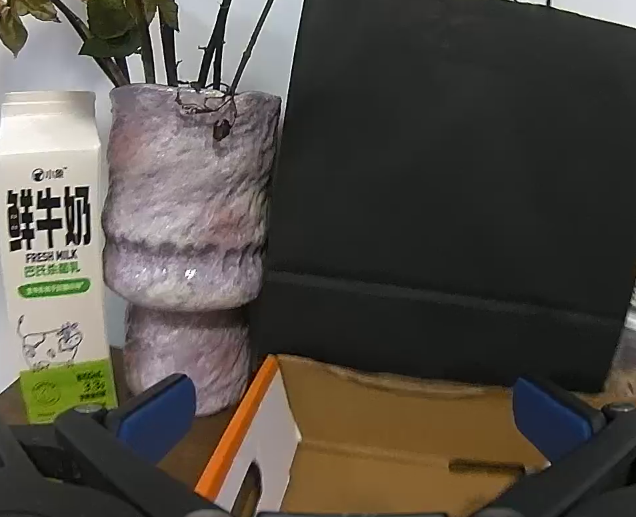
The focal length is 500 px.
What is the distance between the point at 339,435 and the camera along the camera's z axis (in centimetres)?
34.1

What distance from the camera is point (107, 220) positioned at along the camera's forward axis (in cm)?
32.3

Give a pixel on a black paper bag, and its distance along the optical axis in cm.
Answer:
(465, 211), 30.6 cm

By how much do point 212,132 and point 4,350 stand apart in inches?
16.92

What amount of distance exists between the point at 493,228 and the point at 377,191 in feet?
0.259

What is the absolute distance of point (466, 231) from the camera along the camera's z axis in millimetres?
309

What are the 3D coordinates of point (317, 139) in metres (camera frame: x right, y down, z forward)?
(-0.001, -0.075, 0.308)

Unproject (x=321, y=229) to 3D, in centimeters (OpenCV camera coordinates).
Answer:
(0.2, -1.9, 32.1)

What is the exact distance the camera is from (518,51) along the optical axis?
0.278 metres

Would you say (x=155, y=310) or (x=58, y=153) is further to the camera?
(x=155, y=310)

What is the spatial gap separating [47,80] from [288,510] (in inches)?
17.56

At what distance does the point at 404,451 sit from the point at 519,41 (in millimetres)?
292

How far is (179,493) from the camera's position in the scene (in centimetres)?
6.8

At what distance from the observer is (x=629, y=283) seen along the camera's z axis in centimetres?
29.7

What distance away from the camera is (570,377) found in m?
0.319

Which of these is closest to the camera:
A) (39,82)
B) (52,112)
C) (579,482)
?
(579,482)

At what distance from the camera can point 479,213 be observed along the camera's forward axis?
0.306 meters

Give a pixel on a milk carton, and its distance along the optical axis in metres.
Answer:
(51, 251), 0.297 metres
